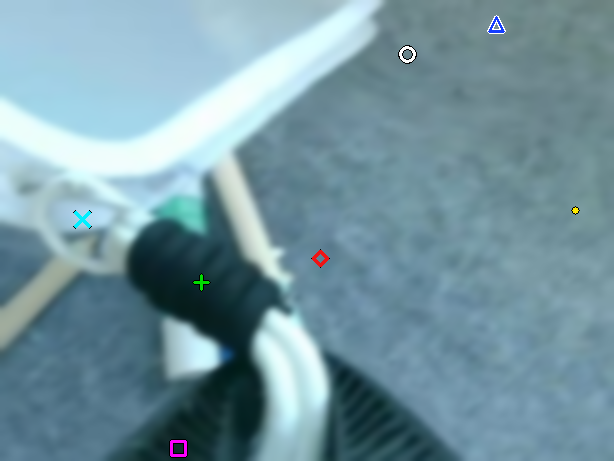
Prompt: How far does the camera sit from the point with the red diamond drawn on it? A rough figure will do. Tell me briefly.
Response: Its depth is about 235 mm.

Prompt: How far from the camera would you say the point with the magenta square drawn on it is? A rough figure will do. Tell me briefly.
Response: 93 mm.

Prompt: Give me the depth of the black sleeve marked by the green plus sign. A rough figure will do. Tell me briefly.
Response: Roughly 113 mm from the viewpoint.

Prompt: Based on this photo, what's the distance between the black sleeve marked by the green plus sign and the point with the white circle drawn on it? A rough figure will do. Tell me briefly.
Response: It's about 203 mm.

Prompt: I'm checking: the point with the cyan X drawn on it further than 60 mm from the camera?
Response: Yes

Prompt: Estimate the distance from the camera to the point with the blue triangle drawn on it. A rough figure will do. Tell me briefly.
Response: Its depth is about 289 mm.

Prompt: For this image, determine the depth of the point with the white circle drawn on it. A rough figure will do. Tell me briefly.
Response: That's 278 mm.

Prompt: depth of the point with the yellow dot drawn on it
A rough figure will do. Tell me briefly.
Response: It's roughly 253 mm from the lens.

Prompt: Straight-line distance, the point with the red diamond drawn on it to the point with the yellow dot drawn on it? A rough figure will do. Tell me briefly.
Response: It's about 118 mm.

